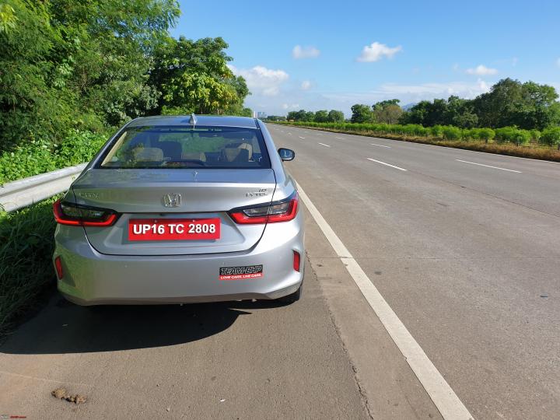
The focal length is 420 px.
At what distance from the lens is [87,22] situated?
9383 millimetres

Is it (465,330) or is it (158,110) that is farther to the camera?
(158,110)

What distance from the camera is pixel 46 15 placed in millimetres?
7023

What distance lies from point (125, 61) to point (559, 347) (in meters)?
12.5

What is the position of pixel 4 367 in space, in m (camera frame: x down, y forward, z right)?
(0.95, 2.53, -1.66)

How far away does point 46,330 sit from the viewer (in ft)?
9.81

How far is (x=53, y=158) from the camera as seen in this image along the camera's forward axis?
7727 mm

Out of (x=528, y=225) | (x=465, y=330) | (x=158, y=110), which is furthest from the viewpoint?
(x=158, y=110)

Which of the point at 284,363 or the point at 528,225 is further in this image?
the point at 528,225

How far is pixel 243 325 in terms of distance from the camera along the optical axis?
10.2ft

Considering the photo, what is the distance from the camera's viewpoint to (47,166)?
7113mm

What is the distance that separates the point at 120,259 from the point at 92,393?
749 millimetres

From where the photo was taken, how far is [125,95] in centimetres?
1388

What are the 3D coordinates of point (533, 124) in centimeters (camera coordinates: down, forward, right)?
(-1126, 5544, 3356)

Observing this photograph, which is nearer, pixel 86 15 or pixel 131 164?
pixel 131 164

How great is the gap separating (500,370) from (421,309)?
846mm

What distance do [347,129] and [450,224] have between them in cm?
5439

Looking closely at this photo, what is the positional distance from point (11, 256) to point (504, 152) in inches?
932

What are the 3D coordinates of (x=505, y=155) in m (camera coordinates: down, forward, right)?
(-2.68, 20.83, 11.22)

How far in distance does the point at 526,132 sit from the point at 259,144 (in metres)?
26.6

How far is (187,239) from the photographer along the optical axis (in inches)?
101

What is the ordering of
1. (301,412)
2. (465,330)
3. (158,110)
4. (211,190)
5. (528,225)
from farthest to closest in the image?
1. (158,110)
2. (528,225)
3. (465,330)
4. (211,190)
5. (301,412)

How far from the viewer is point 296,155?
17.3 m
